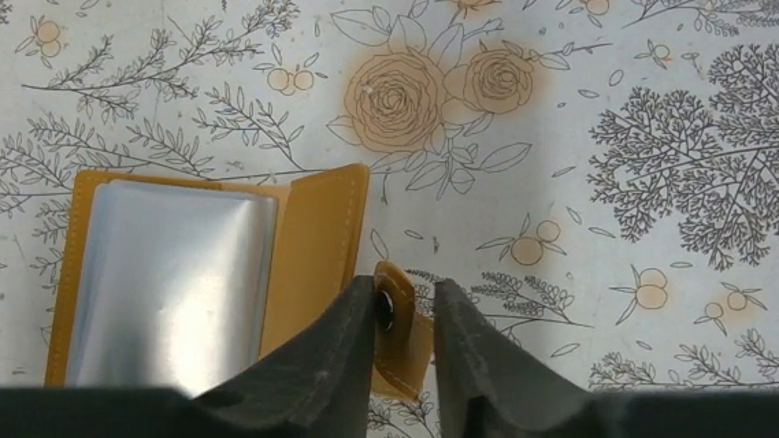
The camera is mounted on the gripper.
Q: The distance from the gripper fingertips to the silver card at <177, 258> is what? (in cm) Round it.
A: Around 12 cm, I'd say.
